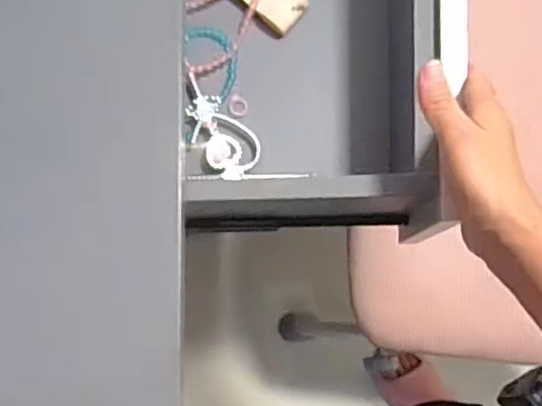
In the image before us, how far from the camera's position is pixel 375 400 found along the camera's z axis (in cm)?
111.9

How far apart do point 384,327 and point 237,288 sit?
0.500 m

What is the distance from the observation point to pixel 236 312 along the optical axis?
1.151 meters

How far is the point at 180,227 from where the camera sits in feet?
1.355

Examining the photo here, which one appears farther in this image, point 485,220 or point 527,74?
point 527,74

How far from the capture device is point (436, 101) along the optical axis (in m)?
0.380

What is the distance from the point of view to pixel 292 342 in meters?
1.159

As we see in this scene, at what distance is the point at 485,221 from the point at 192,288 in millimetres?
840

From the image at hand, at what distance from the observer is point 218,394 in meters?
1.132

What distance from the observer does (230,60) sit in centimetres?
56.3

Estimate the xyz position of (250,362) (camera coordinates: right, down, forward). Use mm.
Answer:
(-47, 338, 1148)

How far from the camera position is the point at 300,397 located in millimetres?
1138

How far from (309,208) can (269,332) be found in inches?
26.03

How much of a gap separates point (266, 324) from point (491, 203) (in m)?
0.856

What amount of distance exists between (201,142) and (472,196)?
0.867 ft

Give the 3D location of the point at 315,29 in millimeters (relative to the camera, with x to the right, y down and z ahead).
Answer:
(38, -160, 573)

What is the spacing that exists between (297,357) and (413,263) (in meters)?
0.542

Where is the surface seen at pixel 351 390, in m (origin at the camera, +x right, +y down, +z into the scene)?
(0.159, 0.386, 1.132)

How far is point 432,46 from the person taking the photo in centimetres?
45.4

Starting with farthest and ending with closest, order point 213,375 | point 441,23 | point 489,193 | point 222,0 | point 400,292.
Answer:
point 213,375 > point 400,292 > point 222,0 > point 441,23 > point 489,193

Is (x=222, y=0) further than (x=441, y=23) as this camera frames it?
Yes

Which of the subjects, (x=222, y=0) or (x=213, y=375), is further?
(x=213, y=375)

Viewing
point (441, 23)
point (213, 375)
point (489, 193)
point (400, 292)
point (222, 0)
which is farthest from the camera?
point (213, 375)
